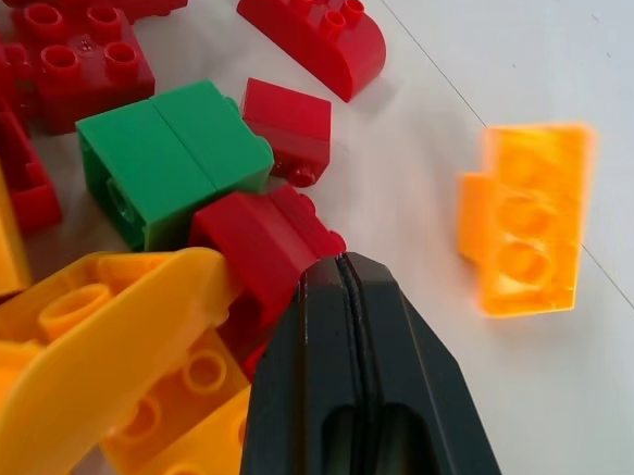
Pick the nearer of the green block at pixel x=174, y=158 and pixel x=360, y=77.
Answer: Closer: the green block at pixel x=174, y=158
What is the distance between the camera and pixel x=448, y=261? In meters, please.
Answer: Pixel x=448, y=261 sits about 0.153 m away.
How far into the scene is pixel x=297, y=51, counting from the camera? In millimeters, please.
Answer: Roughly 172 mm.
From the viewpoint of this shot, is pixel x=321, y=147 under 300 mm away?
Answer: yep
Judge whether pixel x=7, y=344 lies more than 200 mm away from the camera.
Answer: nope
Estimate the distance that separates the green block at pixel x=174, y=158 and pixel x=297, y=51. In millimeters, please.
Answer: 90 mm or so.
